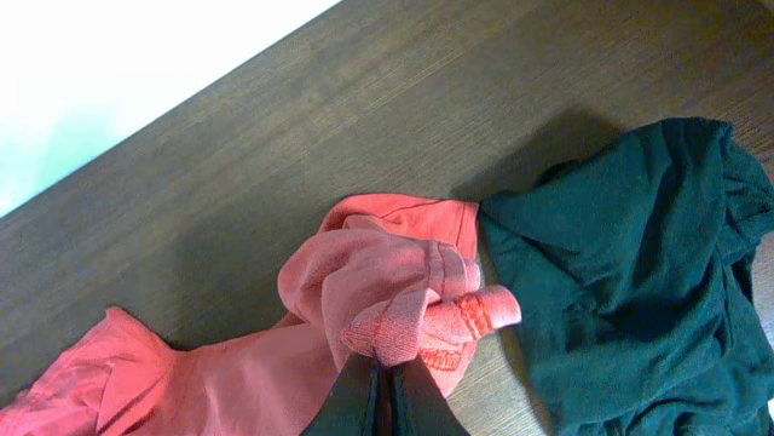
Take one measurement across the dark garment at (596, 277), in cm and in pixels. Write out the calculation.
Physical span ≈ 22.1 cm
Edge pixels: (498, 277), (750, 277)
Span in the image = 750 − 498 = 252 px
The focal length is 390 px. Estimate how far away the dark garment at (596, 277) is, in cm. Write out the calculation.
Distance from the camera = focal length × physical span ÷ span in the image = 390 × 22.1 ÷ 252 = 34.2 cm
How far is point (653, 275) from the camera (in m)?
0.326
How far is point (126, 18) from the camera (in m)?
0.358
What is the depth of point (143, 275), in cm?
44.5
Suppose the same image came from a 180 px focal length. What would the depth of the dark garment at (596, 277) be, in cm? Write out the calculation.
Distance from the camera = focal length × physical span ÷ span in the image = 180 × 22.1 ÷ 252 = 15.8 cm
